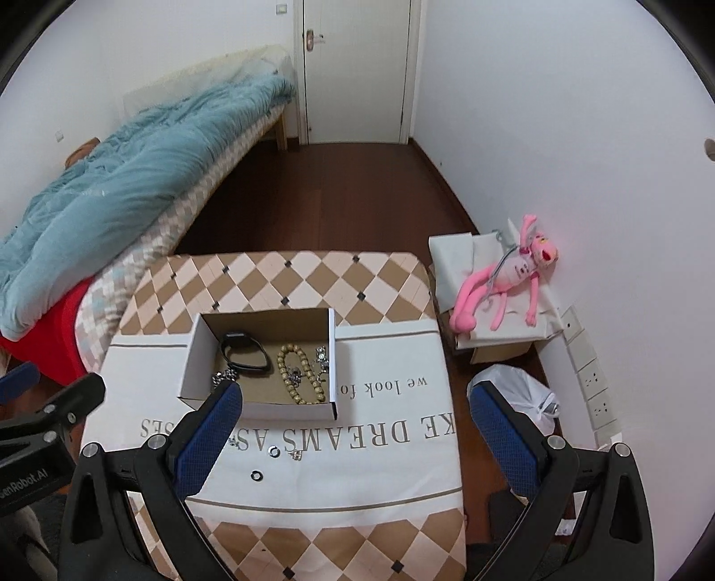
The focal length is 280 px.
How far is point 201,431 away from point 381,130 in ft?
8.072

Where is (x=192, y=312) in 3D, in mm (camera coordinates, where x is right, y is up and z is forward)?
(-272, -14, 405)

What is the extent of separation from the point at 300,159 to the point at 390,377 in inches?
76.81

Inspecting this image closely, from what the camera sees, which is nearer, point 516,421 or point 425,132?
point 516,421

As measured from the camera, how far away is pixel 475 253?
0.858 meters

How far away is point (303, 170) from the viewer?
1693mm

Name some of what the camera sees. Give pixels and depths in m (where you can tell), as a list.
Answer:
- dark ring [256,475]
- open cardboard box [203,353]: 0.319 m
- black band [246,353]
- white plastic bag [521,396]: 0.606 m
- pink plush toy [505,279]: 0.743 m

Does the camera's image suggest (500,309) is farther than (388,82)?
No

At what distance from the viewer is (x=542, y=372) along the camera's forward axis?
727 millimetres

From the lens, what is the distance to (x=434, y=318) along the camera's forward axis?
41.2 centimetres

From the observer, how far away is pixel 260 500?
24.3 centimetres

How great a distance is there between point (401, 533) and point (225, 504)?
8.08 inches

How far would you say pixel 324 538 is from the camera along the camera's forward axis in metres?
0.219

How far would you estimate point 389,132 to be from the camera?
201.1 cm

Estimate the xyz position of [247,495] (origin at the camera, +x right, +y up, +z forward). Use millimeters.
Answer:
(-124, -222, 245)

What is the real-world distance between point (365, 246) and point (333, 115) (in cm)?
145.1

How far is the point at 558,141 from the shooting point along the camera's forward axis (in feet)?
1.745

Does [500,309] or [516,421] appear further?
[500,309]
